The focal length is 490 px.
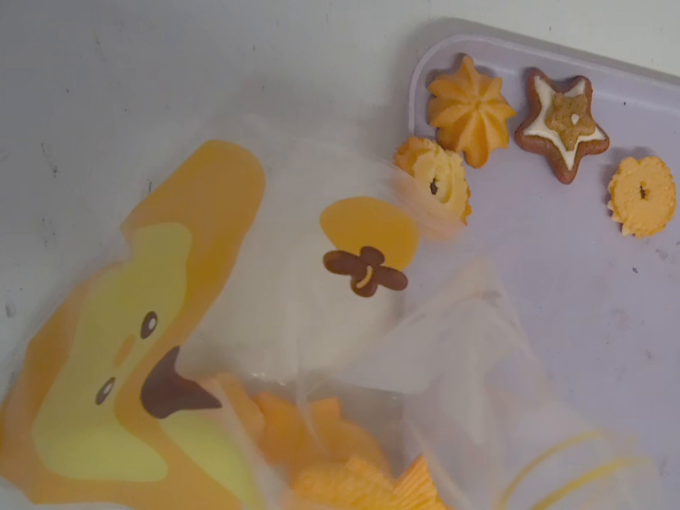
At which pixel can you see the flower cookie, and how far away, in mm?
(432, 179), 221 mm

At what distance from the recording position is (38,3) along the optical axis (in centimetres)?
23.5

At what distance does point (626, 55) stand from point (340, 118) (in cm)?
17.3

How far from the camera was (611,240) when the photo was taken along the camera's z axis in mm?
242

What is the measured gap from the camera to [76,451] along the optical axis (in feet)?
0.634

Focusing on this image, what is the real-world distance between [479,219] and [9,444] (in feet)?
0.643

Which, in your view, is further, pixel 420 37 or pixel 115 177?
pixel 420 37

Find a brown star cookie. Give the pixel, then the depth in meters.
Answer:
[566,128], 0.232 meters

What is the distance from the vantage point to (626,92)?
0.257 m

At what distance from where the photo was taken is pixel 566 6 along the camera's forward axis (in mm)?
264

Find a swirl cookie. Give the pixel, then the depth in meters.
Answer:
[465,113], 0.227 meters

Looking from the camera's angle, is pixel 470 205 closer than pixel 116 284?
No

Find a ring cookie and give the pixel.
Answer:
(643, 195)

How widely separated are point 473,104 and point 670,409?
0.616 feet

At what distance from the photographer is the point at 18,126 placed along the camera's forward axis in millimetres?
227

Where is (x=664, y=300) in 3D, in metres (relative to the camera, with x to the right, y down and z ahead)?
(0.182, 0.023, 0.240)

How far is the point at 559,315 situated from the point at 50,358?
0.209 m

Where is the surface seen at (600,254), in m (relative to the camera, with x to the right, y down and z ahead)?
(0.140, -0.001, 0.240)

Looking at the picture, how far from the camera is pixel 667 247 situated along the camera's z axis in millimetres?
245

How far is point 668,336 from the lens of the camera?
237 mm

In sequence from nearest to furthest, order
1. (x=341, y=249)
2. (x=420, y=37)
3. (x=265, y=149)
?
1. (x=341, y=249)
2. (x=265, y=149)
3. (x=420, y=37)

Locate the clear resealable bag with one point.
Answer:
(279, 320)
